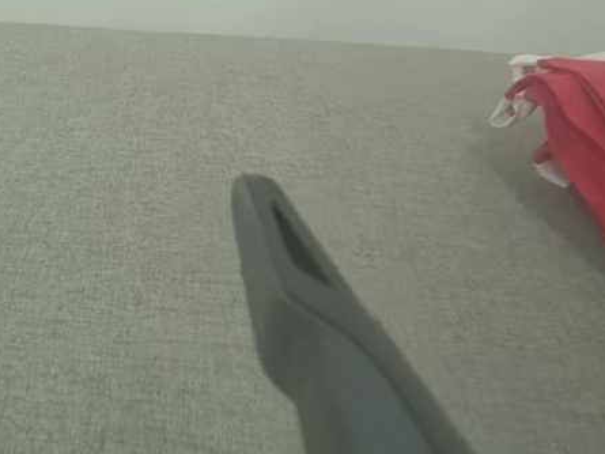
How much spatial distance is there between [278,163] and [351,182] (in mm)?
34

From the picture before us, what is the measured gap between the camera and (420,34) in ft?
2.29

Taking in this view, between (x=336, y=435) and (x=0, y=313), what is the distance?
0.18 m

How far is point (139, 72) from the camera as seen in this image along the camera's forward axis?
39.4cm

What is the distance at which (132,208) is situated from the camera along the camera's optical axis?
0.28 meters

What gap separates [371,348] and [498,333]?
201mm

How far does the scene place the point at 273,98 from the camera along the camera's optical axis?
0.38 m

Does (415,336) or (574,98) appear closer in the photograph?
(415,336)

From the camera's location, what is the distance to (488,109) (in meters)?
0.42

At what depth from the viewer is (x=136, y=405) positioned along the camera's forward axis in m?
0.21

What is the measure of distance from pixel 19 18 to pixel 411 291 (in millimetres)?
512

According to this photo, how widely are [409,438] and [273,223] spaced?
0.122ft

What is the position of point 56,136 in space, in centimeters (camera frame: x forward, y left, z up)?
(31.4, 11.9, 4.5)

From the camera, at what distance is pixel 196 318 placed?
0.24 meters

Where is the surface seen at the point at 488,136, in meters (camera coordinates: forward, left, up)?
(0.387, -0.094, 0.049)

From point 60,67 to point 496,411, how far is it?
29.4 cm

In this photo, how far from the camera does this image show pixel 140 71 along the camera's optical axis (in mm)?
394

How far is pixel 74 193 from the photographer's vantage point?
0.28 metres

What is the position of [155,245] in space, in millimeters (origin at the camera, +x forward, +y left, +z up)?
(265, 57, -8)
